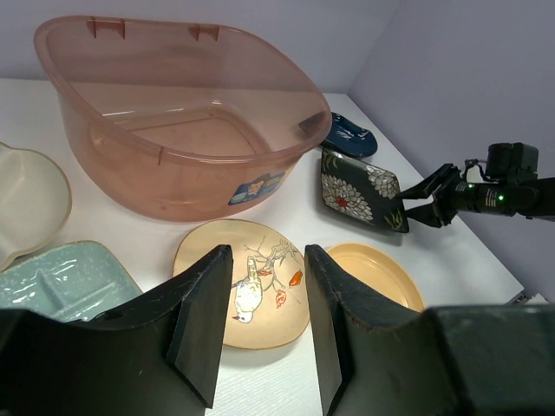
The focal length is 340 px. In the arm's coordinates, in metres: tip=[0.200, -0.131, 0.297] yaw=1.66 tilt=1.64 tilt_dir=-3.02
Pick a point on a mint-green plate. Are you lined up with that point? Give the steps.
Mint-green plate: at (75, 281)
Going straight down, the gripper lands at: (171, 409)
Error right in the picture: about -0.133 m
Error up in the picture: about 0.112 m
Picture right, in the arm's axes = (cos(yaw), sin(yaw)) = (cos(1.66), sin(1.66)) = (-0.089, 0.996)
Picture up, in the arm's axes = (-sin(yaw), cos(yaw)) = (-0.996, -0.089)
Move = error right * picture right + error up * picture up = -0.133 * (-0.089, 0.996) + 0.112 * (-0.996, -0.089) = (-0.100, -0.142) m
New position = tip + move = (0.200, -0.131) + (-0.100, -0.142) = (0.100, -0.273) m
Length of the move = sqrt((-0.100)^2 + (-0.142)^2) = 0.174 m
Lined up (within 0.02 m)? 0.174 >= 0.02, so no
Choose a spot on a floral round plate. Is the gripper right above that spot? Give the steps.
Floral round plate: at (269, 301)
Going straight down, the gripper lands at: (171, 409)
Error right in the picture: about 0.103 m
Error up in the picture: about 0.142 m
Picture right, in the arm's axes = (cos(yaw), sin(yaw)) = (cos(1.66), sin(1.66)) = (-0.089, 0.996)
Picture up, in the arm's axes = (-sin(yaw), cos(yaw)) = (-0.996, -0.089)
Move = error right * picture right + error up * picture up = 0.103 * (-0.089, 0.996) + 0.142 * (-0.996, -0.089) = (-0.151, 0.090) m
New position = tip + move = (0.200, -0.131) + (-0.151, 0.090) = (0.049, -0.041) m
Length of the move = sqrt((-0.151)^2 + 0.090^2) = 0.176 m
Lined up (within 0.02 m)? 0.176 >= 0.02, so no
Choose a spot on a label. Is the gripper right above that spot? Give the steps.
Label: at (263, 185)
Going straight down, the gripper lands at: (171, 409)
Error right in the picture: about 0.064 m
Error up in the picture: about 0.288 m
Picture right, in the arm's axes = (cos(yaw), sin(yaw)) = (cos(1.66), sin(1.66)) = (-0.089, 0.996)
Picture up, in the arm's axes = (-sin(yaw), cos(yaw)) = (-0.996, -0.089)
Move = error right * picture right + error up * picture up = 0.064 * (-0.089, 0.996) + 0.288 * (-0.996, -0.089) = (-0.293, 0.038) m
New position = tip + move = (0.200, -0.131) + (-0.293, 0.038) = (-0.093, -0.093) m
Length of the move = sqrt((-0.293)^2 + 0.038^2) = 0.295 m
Lined up (within 0.02 m)? 0.295 >= 0.02, so no
